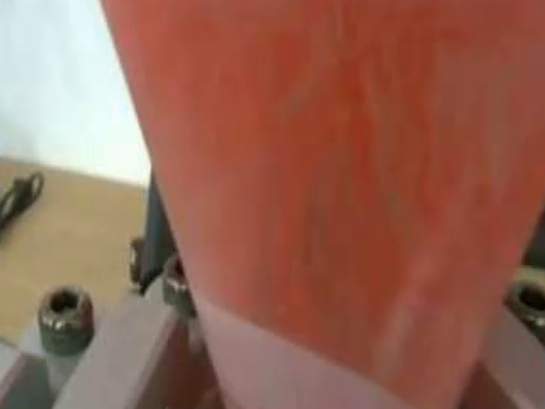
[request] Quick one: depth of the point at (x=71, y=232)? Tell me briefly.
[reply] 0.753 meters, roughly.
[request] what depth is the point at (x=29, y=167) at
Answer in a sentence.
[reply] The depth is 0.902 meters.
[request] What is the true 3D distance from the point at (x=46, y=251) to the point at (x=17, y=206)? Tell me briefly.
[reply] Estimated: 0.101 meters.
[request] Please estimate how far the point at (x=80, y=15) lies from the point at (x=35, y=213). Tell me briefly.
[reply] Estimated: 0.207 meters.
